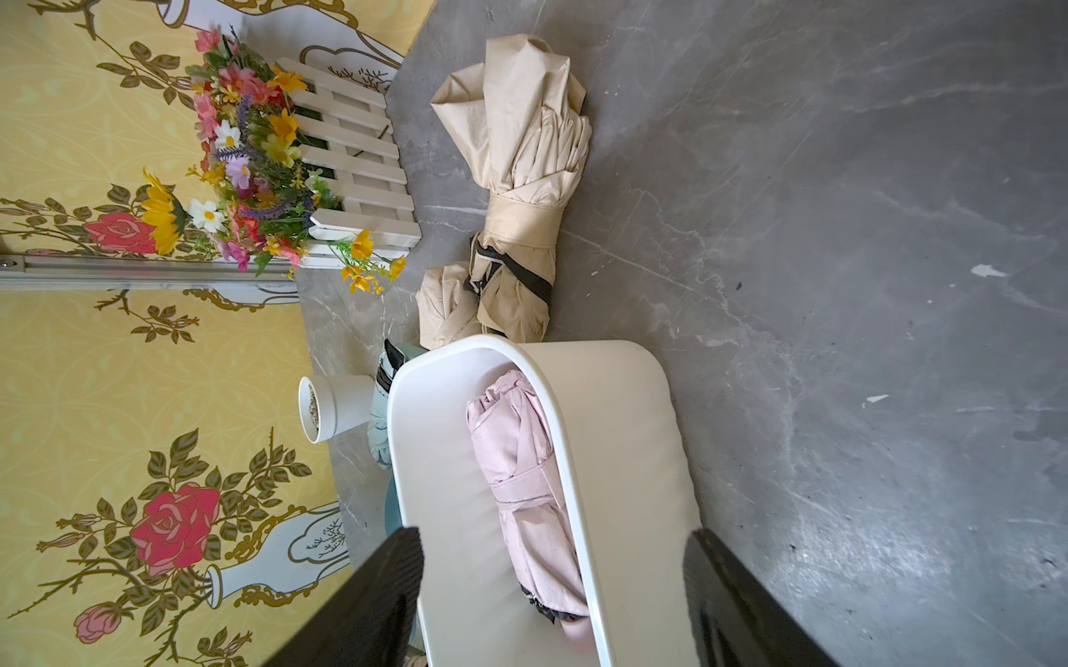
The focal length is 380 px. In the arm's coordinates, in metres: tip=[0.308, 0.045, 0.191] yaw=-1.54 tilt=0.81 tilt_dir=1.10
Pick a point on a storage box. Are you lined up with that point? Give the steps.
Storage box: at (625, 434)
Going straight down, the gripper lands at: (755, 399)
Offset right in the image ≈ -0.040 m
Offset up in the image ≈ -0.010 m
Image right, in the arm's axes = (cos(yaw), sin(yaw)) = (cos(-1.54), sin(-1.54)) = (0.031, -1.000)
Image up, in the arm's axes = (-sin(yaw), cos(yaw)) = (1.000, 0.031)
Move = offset right * image right + offset up * image up = -0.040 * (0.031, -1.000) + (-0.010) * (1.000, 0.031) = (-0.011, 0.040) m
New position = tip + move = (0.308, 0.045) + (-0.011, 0.040) = (0.297, 0.085) m
Distance to move = sqrt((-0.011)^2 + 0.040^2) = 0.041 m
Lined up (within 0.02 m)? 0.041 >= 0.02, so no
